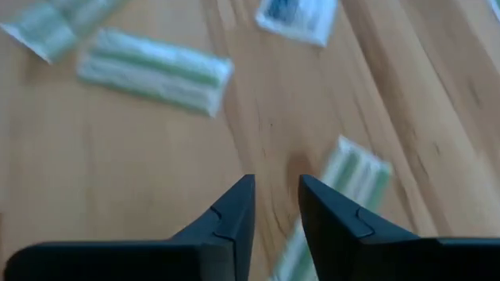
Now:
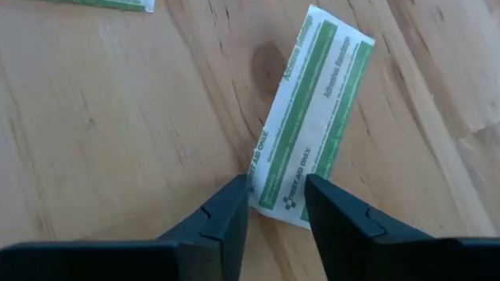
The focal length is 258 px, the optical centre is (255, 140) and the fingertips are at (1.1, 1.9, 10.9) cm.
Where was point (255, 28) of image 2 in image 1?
[292, 138]
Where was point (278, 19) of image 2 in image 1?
[310, 137]
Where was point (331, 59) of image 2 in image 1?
[355, 178]
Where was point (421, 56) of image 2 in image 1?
[422, 180]
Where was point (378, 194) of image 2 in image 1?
out of view
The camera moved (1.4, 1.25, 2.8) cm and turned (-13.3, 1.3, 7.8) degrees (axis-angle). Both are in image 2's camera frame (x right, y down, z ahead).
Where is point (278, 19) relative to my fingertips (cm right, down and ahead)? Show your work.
In image 1: (310, 137)
Lens distortion: small
Corrected for the turn = (310, 137) rotated by (13.3, -1.3, -7.8) degrees = (301, 69)
Parallax in y = 69 - 19 = 50 px
Pixels from centre = 69 - 140 = -71 px
Depth = (focal length * move down - pixels from centre * move ahead) / parallax = (258 * 1.25 - (-71) * 2.8) / 50 = (322.5 - (-198.8)) / 50 = 521.3 / 50 = 10.4 cm
Right of the camera = (x - centre x) * depth / focal length = (278 - 255) * 10.4 / 258 = 0.9 cm
Down from the camera = (y - centre y) * depth / focal length = (19 - 140) * 10.4 / 258 = -4.9 cm
Offset = (right, down, depth) - fingertips = (0.9, -4.9, 10.4) - (1.1, 1.9, 10.9) = (-0.2, -6.8, -0.5) cm
Between the fingers? no
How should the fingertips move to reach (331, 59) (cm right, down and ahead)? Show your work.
In image 1: (355, 178)
Lens distortion: small
Corrected for the turn = (355, 178) rotated by (13.3, -1.3, -7.8) degrees = (348, 104)
Parallax in y = 104 - 59 = 45 px
Pixels from centre = 104 - 140 = -36 px
Depth = (focal length * move down - pixels from centre * move ahead) / parallax = (258 * 1.25 - (-36) * 2.8) / 45 = (322.5 - (-100.8)) / 45 = 423.3 / 45 = 9.4 cm
Right of the camera = (x - centre x) * depth / focal length = (331 - 255) * 9.4 / 258 = 2.8 cm
Down from the camera = (y - centre y) * depth / focal length = (59 - 140) * 9.4 / 258 = -3.0 cm
Offset = (right, down, depth) - fingertips = (2.8, -3.0, 9.4) - (1.1, 1.9, 10.9) = (1.7, -4.9, -1.5) cm
Between the fingers? no
